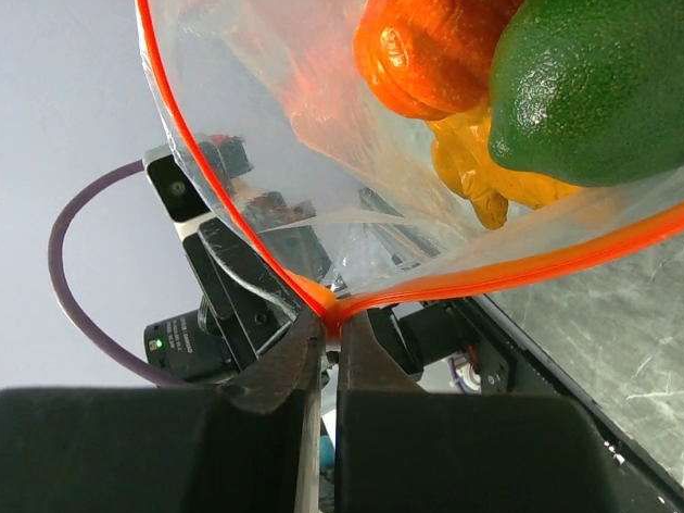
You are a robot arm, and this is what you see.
In camera coordinates, the surface at x=615, y=383 has a depth of 29.5 centimeters.
The camera is separated from the surface at x=185, y=222 by 25.8 centimeters.
The Euclidean distance from the surface at x=185, y=222 to the surface at x=90, y=368 measures 59.2 centimeters.
The photo places the surface at x=565, y=297 at a depth of 31.6 centimeters.
